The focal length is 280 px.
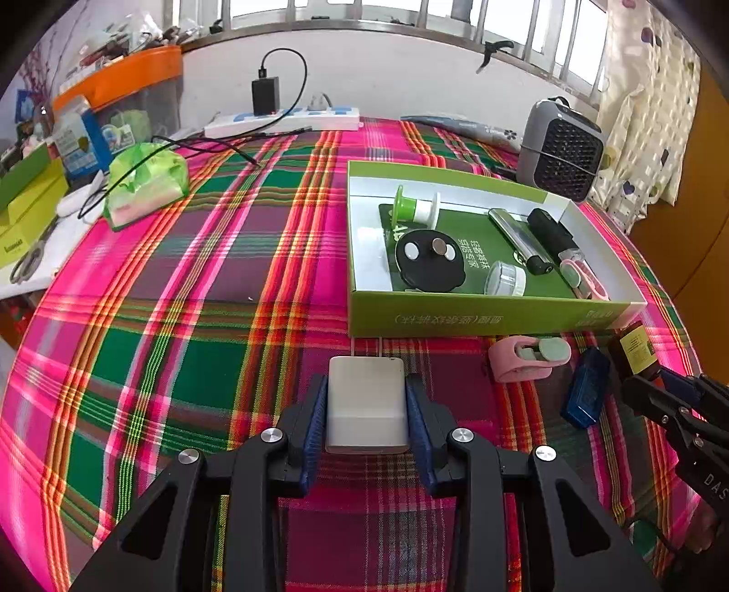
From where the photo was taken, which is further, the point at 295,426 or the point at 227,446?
the point at 227,446

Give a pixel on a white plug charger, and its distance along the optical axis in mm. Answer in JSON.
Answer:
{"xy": [367, 402], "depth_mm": 107}

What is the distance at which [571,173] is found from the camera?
9.61 inches

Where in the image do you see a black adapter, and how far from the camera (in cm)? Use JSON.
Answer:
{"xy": [266, 96], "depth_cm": 32.2}

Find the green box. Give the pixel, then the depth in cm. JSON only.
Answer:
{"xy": [479, 316], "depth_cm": 13.2}

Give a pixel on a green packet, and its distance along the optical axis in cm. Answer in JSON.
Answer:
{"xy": [146, 181], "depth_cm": 18.1}

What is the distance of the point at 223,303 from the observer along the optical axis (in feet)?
0.494

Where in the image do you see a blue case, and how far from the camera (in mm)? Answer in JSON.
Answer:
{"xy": [585, 394], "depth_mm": 114}

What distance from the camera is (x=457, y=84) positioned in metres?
0.456

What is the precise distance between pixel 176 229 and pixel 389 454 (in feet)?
0.756

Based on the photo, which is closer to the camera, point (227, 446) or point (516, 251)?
point (227, 446)

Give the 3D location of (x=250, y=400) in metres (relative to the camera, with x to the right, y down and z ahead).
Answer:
(-0.053, 0.042, 0.119)

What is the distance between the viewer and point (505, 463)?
0.217 ft

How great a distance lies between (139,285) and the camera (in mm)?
154

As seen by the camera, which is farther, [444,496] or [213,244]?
[213,244]

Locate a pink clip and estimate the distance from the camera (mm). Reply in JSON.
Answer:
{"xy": [528, 365], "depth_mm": 118}

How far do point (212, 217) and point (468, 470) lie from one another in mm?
244

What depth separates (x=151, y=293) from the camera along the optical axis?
0.494 ft

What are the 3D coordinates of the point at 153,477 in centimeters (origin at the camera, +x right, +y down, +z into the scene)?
(-9.9, 7.8, 8.6)

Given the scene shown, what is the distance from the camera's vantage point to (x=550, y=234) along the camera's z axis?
0.203m

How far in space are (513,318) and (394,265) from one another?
81 millimetres

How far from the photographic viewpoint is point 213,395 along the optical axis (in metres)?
0.118

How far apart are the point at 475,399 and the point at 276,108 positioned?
47.1 centimetres
